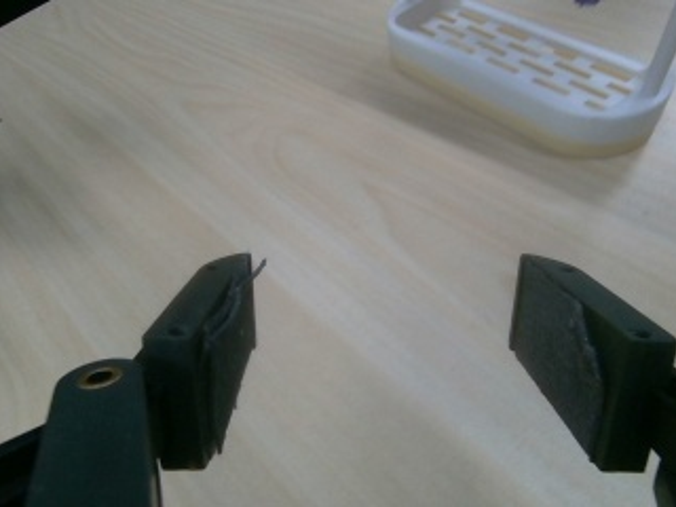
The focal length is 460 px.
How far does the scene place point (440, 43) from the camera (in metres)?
0.281

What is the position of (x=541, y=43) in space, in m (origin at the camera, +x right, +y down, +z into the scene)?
(0.116, -0.120, 0.260)

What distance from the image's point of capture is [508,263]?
200 millimetres

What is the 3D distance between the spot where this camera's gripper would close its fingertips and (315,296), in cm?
10.1

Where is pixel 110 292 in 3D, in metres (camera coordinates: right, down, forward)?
(-0.117, 0.020, 0.238)

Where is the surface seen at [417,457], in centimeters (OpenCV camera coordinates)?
(2.9, 7.3, 16.5)

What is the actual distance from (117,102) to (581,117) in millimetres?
308

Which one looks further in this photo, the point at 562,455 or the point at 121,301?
the point at 121,301

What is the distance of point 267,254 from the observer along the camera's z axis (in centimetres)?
23.1

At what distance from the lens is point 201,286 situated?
0.277 feet

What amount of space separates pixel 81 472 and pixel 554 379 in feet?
0.251

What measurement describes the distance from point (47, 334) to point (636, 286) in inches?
10.71

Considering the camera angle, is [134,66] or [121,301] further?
[134,66]

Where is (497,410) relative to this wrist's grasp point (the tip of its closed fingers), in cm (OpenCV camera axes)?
(4.9, 5.1, 5.5)

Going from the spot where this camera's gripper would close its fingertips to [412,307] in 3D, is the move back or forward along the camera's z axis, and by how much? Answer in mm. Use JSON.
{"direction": "forward", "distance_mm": 86}

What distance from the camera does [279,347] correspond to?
200 millimetres

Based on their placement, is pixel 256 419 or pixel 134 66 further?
pixel 134 66

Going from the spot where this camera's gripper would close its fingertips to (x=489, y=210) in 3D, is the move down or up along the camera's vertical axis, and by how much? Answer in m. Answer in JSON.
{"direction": "up", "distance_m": 0.027}

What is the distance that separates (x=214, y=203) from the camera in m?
0.258

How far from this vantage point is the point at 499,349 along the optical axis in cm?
18.0

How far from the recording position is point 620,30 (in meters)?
0.271

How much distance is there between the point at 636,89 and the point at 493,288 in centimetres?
11.5

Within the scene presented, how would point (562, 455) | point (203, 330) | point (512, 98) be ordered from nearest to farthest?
1. point (203, 330)
2. point (562, 455)
3. point (512, 98)

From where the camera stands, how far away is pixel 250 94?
311 millimetres

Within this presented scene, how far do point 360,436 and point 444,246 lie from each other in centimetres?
9.2

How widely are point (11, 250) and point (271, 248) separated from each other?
0.540 ft

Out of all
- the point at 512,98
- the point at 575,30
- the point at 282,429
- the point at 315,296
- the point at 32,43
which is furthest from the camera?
the point at 32,43
